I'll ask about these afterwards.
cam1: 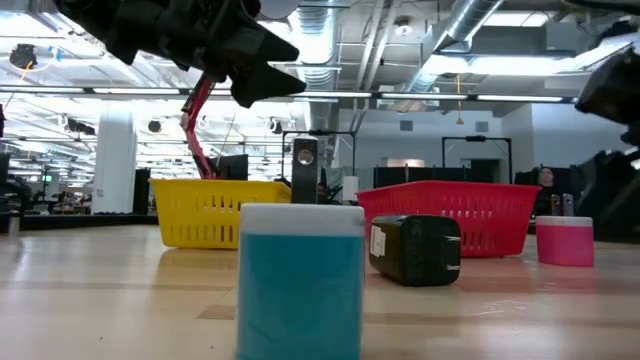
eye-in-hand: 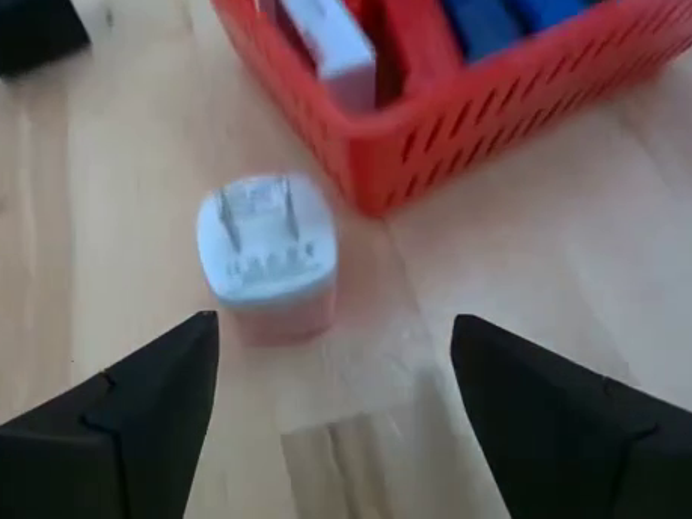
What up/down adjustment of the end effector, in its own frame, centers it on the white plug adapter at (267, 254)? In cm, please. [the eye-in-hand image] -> 1.8 centimetres up.
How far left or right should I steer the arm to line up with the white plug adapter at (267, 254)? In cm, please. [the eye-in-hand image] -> 1.5 centimetres left.
